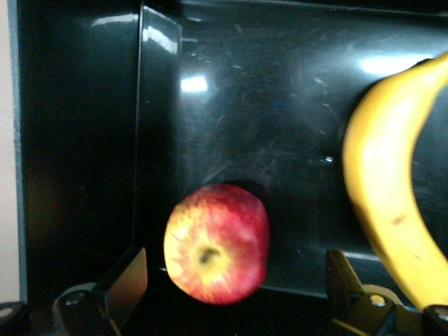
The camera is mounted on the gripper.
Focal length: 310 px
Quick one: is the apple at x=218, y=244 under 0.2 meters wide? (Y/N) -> Y
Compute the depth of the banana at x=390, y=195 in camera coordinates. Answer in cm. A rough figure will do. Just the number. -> 18
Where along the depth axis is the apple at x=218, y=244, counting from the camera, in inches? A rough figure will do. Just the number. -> 7
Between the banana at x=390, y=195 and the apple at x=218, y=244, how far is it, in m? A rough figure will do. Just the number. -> 0.11
